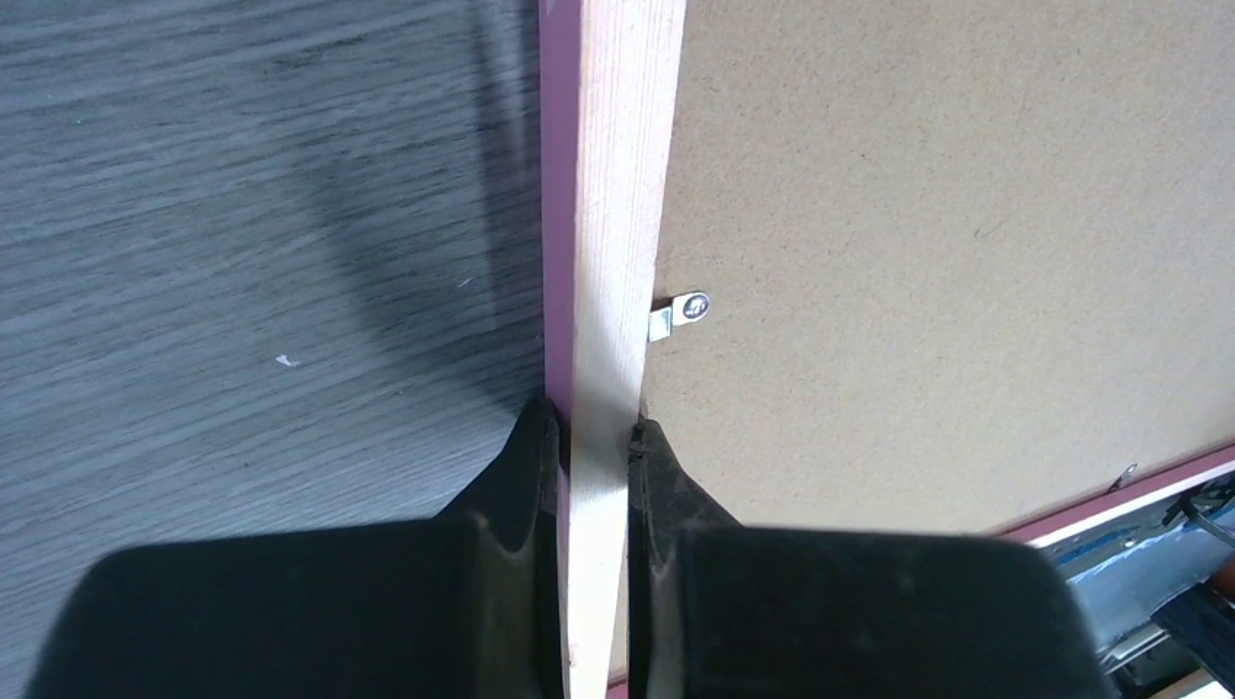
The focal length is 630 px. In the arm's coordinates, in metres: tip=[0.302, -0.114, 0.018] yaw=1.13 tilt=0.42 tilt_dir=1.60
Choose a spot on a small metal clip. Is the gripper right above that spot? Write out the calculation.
Small metal clip: at (679, 313)
Where the gripper would land: (603, 427)
Gap right in the image: about 0.021 m
Gap up in the image: about 0.023 m
Image right, in the arm's axes = (cos(yaw), sin(yaw)) = (cos(1.13), sin(1.13)) = (0.427, 0.904)
Image up, in the arm's axes = (-sin(yaw), cos(yaw)) = (-0.904, 0.427)
Move = gap right * image right + gap up * image up = 0.021 * (0.427, 0.904) + 0.023 * (-0.904, 0.427) = (-0.012, 0.029) m
Target = tip + move = (0.302, -0.114) + (-0.012, 0.029) = (0.290, -0.085) m
Distance to move = sqrt((-0.012)^2 + 0.029^2) = 0.031 m
Lined up (within 0.02 m)? 0.031 >= 0.02, so no
